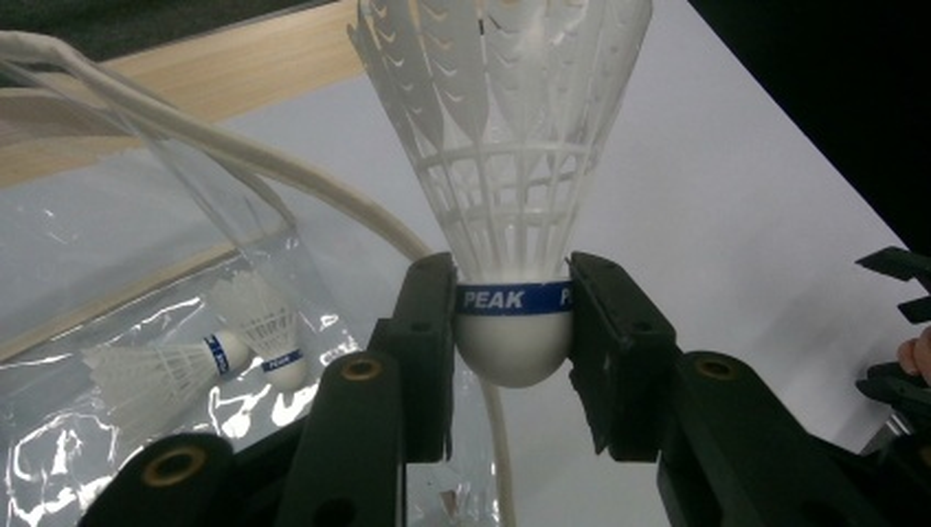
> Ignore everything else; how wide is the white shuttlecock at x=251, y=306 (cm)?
Approximately 3.4 cm.
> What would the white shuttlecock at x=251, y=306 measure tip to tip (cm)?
Around 8.6 cm long.
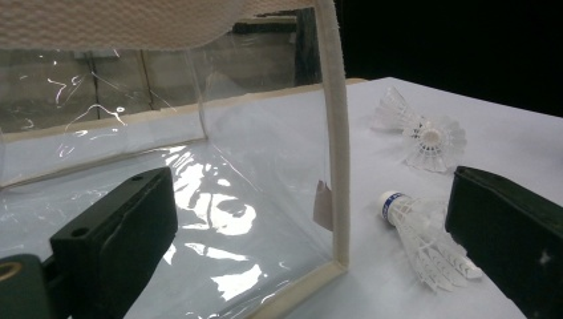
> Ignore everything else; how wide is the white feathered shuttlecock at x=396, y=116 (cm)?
Approximately 4.5 cm.
